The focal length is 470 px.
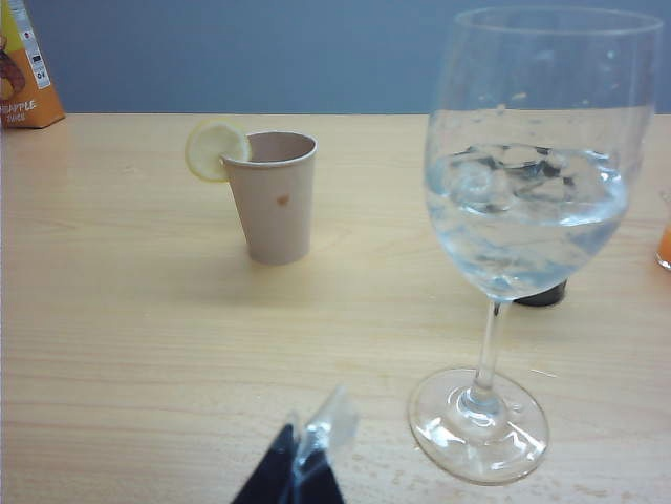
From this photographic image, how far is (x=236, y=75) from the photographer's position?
0.744m

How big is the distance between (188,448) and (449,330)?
179 millimetres

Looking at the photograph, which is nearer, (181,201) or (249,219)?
(249,219)

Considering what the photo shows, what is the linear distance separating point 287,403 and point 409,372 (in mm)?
77

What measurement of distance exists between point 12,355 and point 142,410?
0.372ft

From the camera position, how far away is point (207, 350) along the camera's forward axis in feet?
1.034

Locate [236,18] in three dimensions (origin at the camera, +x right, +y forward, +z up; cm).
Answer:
(-15.7, 69.7, 34.2)

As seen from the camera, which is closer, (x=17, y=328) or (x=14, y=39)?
(x=17, y=328)

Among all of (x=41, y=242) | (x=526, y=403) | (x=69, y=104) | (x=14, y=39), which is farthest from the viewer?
(x=69, y=104)

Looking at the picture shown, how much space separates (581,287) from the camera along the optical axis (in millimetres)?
366

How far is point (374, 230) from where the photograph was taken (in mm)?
445

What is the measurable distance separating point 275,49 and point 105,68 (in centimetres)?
27.3

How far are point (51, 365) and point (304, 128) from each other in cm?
49.2

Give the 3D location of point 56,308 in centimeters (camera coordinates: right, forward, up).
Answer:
(-21.4, 35.6, -4.1)

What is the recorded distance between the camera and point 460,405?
269 mm

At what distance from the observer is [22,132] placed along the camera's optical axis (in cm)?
71.6

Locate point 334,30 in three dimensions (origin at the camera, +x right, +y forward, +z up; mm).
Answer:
(-14, 698, 324)

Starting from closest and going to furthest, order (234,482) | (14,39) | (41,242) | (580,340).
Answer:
(234,482) → (580,340) → (41,242) → (14,39)

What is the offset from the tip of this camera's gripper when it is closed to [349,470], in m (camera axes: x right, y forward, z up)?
(0.012, 0.145, -0.071)

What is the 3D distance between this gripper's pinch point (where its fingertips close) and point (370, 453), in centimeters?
16.8

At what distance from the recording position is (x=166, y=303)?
1.171ft

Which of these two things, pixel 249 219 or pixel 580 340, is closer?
pixel 580 340

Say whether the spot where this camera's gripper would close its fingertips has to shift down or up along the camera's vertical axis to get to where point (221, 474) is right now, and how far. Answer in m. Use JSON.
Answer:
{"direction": "down", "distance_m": 0.072}

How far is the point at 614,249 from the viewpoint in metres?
0.410

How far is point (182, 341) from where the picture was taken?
0.323 m

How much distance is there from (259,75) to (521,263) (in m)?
0.663

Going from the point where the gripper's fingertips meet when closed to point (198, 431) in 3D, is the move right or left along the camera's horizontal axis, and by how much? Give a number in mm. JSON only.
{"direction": "left", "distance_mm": 70}
